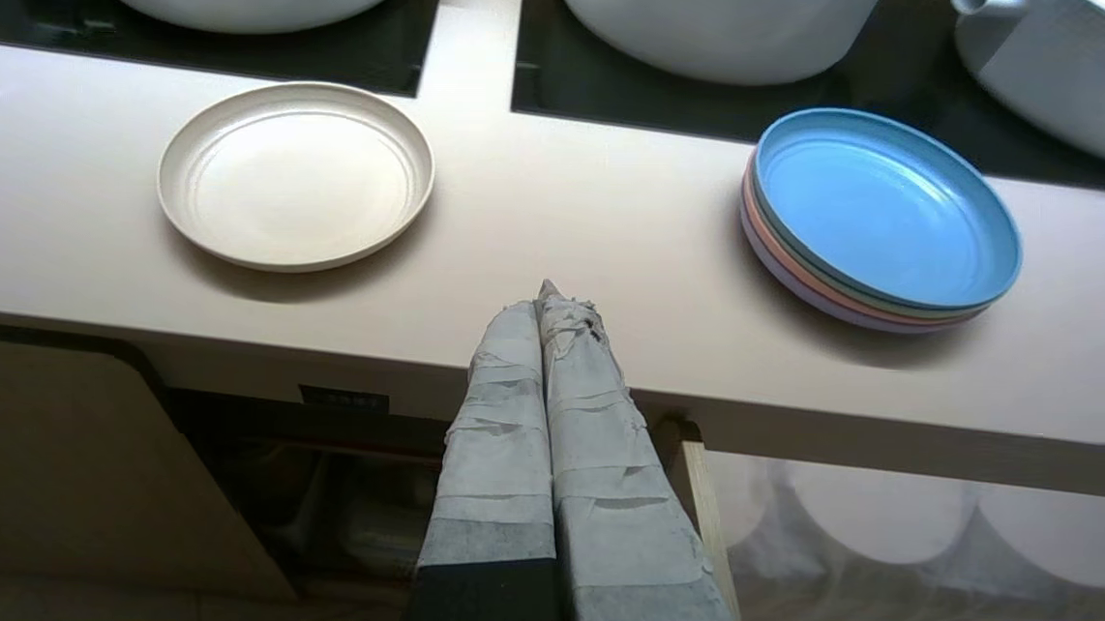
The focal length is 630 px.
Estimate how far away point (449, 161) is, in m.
0.517
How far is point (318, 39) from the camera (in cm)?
58.2
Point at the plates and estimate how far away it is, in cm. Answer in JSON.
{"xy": [881, 218], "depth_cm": 49.1}
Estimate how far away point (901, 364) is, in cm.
44.2
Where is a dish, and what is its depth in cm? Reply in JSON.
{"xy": [296, 174], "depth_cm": 47.8}
